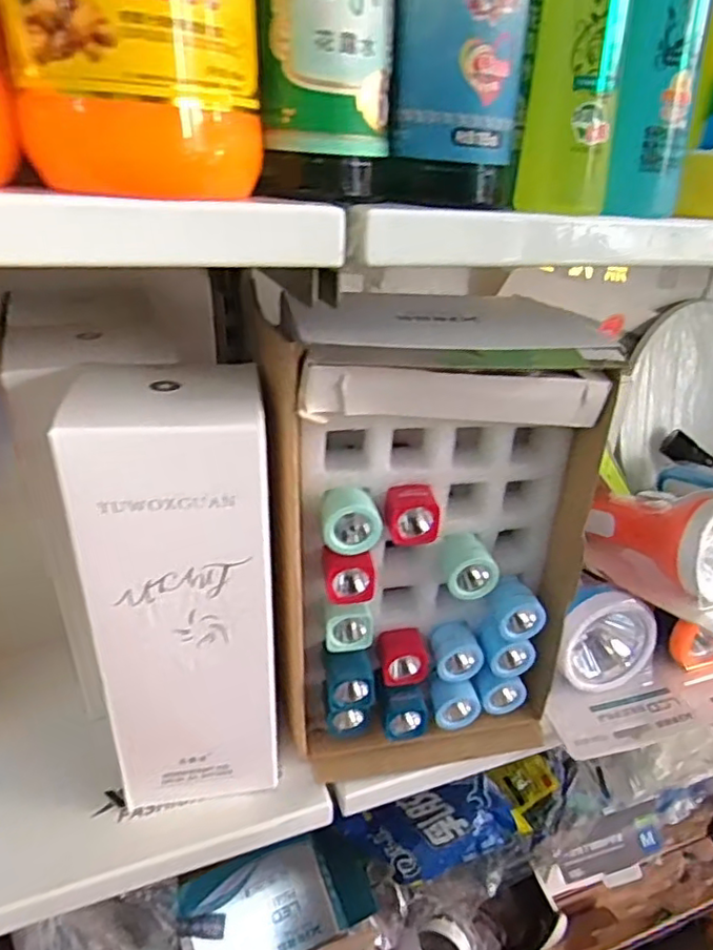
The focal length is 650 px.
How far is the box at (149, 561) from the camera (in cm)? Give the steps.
Edge pixels: (152, 366), (177, 804)
Real size: about 22.8 cm
Apparent size = sqrt((177 - 152)^2 + (804 - 366)^2) = 439 px
Depth = focal length * real size / apparent size = 650 * 22.8 / 439 = 33.8 cm
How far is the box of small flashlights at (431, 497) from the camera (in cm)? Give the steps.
Edge pixels: (424, 293), (424, 769)
Real size: about 27.7 cm
Apparent size = 769 - 293 = 476 px
Depth = focal length * real size / apparent size = 650 * 27.7 / 476 = 37.8 cm
